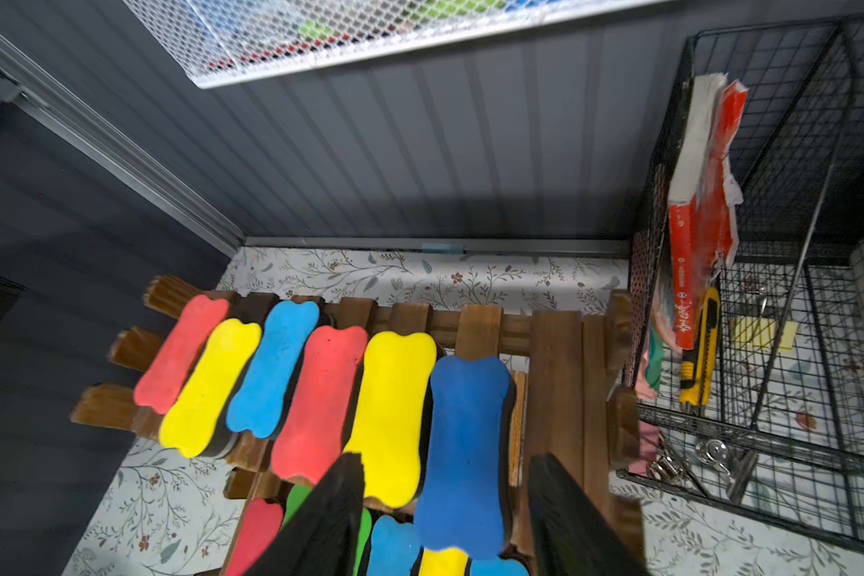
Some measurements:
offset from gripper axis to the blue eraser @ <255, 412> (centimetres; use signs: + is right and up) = [-10.3, -5.1]
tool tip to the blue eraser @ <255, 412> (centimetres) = 13.3
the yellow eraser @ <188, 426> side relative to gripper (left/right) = left
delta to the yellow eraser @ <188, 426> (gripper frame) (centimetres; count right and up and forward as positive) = [-14.5, -6.4, 6.9]
